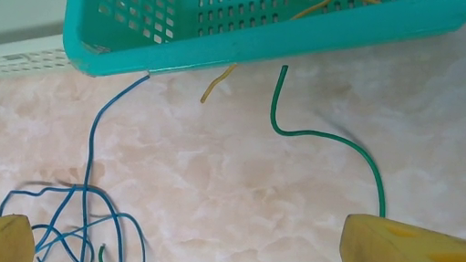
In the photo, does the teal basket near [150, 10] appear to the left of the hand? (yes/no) yes
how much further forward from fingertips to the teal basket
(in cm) about 21 centimetres
